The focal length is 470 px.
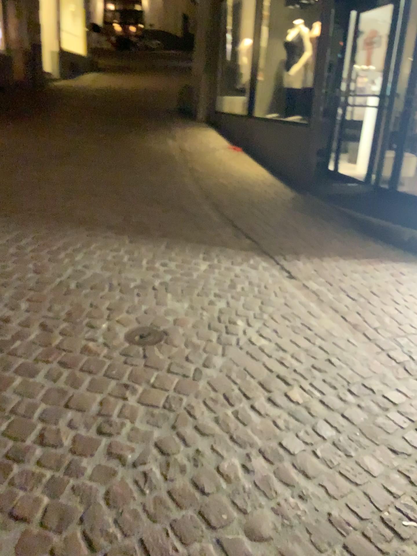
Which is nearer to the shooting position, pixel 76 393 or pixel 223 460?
pixel 223 460

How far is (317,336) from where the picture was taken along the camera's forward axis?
8.51 feet

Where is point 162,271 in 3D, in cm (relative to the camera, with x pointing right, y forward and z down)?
(-29, 306, 0)

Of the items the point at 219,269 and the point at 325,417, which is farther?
the point at 219,269

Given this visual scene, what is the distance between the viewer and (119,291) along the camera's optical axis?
271 cm

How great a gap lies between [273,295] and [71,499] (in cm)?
186

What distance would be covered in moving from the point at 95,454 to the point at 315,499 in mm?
758

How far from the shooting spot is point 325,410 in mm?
2020

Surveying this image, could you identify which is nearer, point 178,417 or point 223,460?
point 223,460

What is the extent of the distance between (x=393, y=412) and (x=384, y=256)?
6.37 feet

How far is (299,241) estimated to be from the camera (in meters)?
3.95

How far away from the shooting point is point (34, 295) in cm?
251

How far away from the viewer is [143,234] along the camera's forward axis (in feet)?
11.9

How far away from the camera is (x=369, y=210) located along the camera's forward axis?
4723 millimetres

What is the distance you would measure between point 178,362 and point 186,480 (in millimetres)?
662

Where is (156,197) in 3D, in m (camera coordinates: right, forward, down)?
(-0.50, 4.55, -0.72)

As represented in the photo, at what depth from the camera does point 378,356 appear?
250 cm

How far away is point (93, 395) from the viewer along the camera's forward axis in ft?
6.11

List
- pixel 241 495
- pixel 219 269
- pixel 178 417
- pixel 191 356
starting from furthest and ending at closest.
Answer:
pixel 219 269 > pixel 191 356 > pixel 178 417 > pixel 241 495

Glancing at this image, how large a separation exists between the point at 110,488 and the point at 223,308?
1.39 metres

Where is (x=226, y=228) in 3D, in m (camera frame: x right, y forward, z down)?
(0.16, 4.07, -0.38)

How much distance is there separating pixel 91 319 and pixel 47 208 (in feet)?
5.81

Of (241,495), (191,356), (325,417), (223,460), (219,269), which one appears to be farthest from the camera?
(219,269)
